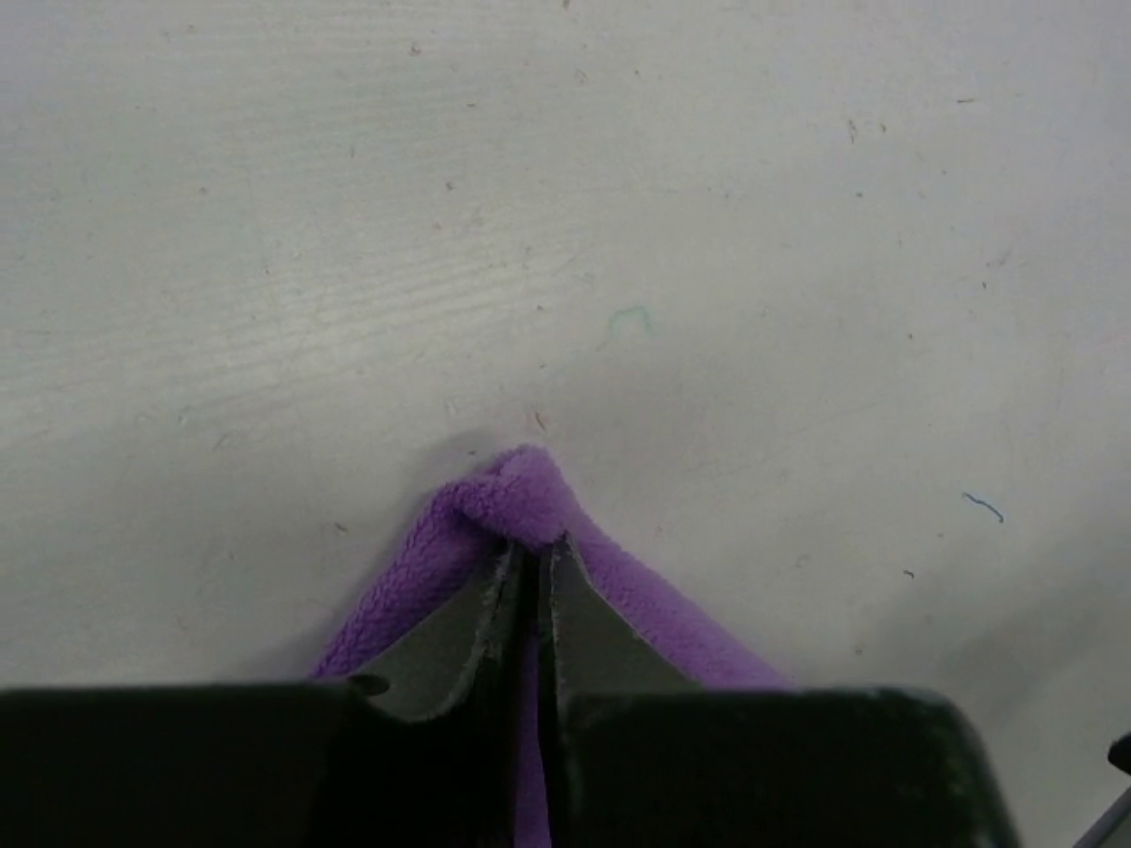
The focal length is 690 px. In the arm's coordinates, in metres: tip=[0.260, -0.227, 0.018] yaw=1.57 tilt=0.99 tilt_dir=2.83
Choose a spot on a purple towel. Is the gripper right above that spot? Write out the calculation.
Purple towel: at (520, 499)
Going straight down, the gripper lands at: (520, 539)
Offset right in the image: about -0.005 m
Offset up in the image: about 0.010 m
Image right, in the arm's axes = (cos(yaw), sin(yaw)) = (cos(1.57), sin(1.57)) = (0.001, 1.000)
Image up, in the arm's axes = (-sin(yaw), cos(yaw)) = (-1.000, 0.001)
Move = offset right * image right + offset up * image up = -0.005 * (0.001, 1.000) + 0.010 * (-1.000, 0.001) = (-0.010, -0.005) m
Target = tip + move = (0.260, -0.227) + (-0.010, -0.005) = (0.250, -0.232) m
Length of the move = sqrt((-0.010)^2 + (-0.005)^2) = 0.011 m
Lined up (within 0.02 m)? 0.011 < 0.02, so yes
